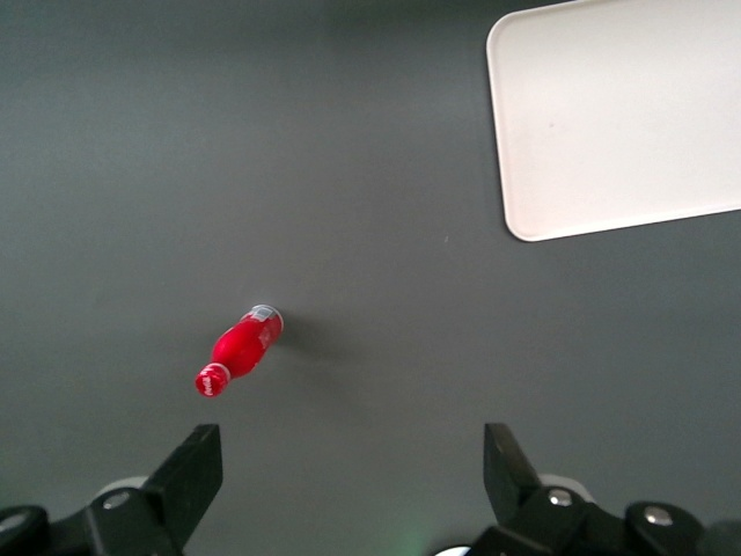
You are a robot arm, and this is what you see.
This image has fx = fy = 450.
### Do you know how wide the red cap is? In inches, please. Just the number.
1.3

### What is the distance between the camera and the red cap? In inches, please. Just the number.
16.6

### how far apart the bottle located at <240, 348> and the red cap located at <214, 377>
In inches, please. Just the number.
2.3

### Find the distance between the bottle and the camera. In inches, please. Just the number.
18.7

